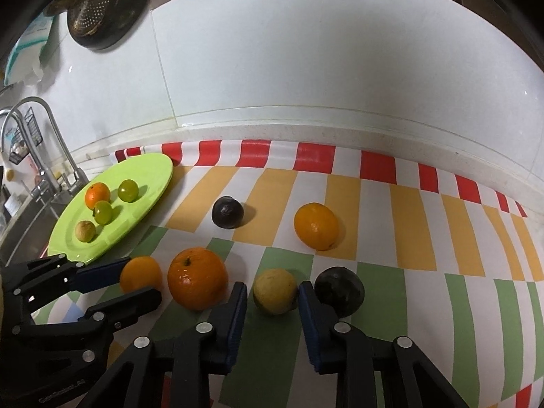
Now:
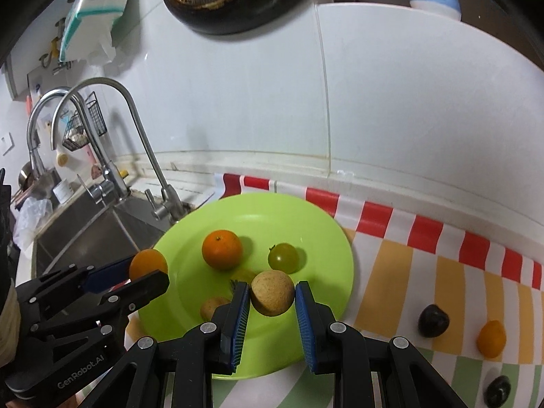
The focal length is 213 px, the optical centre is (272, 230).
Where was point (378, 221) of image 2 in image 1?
[211, 154]
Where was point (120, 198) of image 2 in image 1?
[54, 194]
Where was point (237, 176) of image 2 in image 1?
[123, 150]
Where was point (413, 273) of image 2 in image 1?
[231, 183]
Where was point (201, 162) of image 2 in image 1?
[103, 147]
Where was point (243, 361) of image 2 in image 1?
[88, 256]
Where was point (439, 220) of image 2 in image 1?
[264, 138]
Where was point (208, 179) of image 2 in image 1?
[109, 160]
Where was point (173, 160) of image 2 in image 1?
[87, 152]
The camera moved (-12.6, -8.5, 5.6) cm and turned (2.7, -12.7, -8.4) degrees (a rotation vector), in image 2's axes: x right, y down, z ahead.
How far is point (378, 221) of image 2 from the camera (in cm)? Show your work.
Same point in image 1: (211, 154)
Lens distortion: too large to triangulate
Depth by eye ≈ 22.1 cm
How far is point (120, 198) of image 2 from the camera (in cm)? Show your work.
Same point in image 1: (54, 194)
Lens distortion: too large to triangulate
Depth by eye ≈ 44.0 cm
